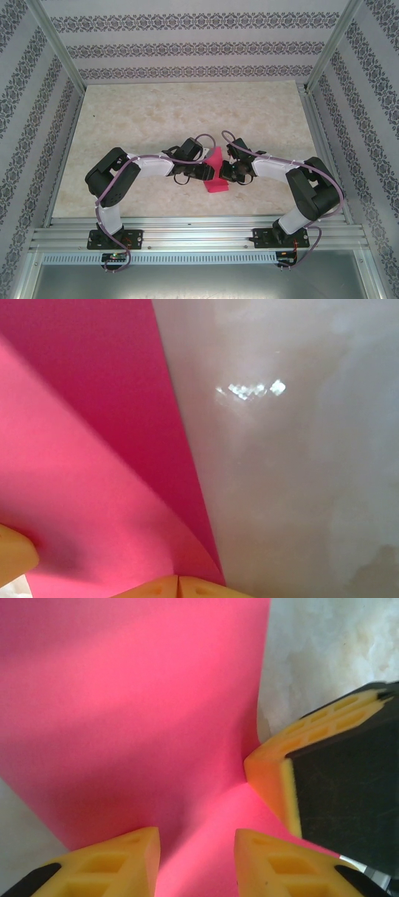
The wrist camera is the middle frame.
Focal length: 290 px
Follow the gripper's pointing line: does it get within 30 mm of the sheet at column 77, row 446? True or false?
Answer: False
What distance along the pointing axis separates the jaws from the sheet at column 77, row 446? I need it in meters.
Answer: Approx. 0.013 m
